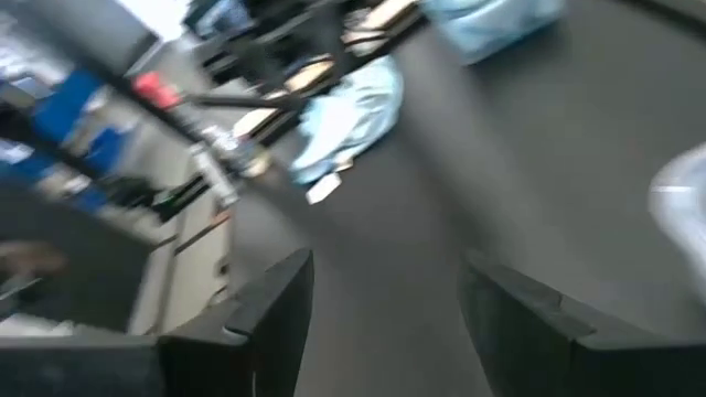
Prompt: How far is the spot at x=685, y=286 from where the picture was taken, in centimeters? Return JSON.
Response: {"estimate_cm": 28.0}

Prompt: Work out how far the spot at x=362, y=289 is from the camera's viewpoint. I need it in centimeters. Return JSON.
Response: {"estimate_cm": 45.9}

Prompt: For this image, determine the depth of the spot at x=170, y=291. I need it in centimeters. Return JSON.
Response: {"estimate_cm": 247.2}

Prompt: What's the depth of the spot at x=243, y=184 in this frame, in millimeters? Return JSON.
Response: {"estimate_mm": 795}

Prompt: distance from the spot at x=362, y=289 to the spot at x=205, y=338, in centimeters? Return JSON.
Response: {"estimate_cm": 41.6}

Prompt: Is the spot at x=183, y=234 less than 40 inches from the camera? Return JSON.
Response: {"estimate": false}

